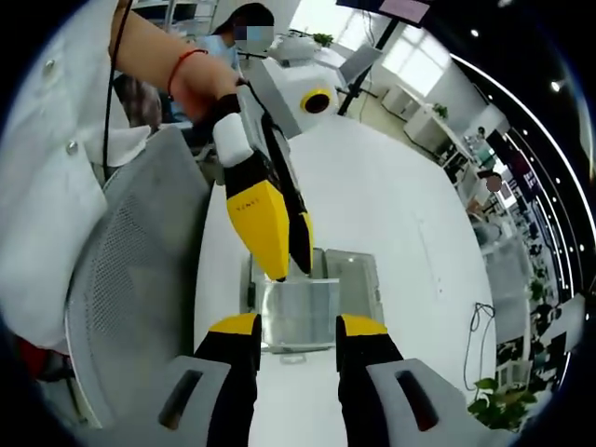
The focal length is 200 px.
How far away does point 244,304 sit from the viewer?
0.276 meters

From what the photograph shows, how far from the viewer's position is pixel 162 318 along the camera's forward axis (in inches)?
7.83

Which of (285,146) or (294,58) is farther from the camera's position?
(285,146)

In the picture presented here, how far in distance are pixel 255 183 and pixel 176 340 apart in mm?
260

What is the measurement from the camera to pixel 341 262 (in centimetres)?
33.9

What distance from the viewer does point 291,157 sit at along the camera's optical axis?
470 millimetres

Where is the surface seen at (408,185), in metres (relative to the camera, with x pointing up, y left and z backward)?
(0.155, -0.402, -0.632)

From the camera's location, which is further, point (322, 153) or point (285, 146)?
point (322, 153)

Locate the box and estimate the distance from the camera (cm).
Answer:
[361,280], 33.9 cm

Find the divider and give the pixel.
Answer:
[300, 313]

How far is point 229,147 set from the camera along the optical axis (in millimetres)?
99

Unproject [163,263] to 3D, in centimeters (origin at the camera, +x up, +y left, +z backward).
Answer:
(-4.9, 19.0, -22.7)

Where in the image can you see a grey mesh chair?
[140, 280]

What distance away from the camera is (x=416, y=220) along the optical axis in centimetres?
54.5

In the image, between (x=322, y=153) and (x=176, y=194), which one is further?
(x=322, y=153)

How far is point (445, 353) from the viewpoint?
1.125 ft

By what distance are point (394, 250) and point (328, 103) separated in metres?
0.399

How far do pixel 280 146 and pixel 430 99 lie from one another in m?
5.853

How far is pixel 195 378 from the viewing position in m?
0.048

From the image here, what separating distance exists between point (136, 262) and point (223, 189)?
0.222 m
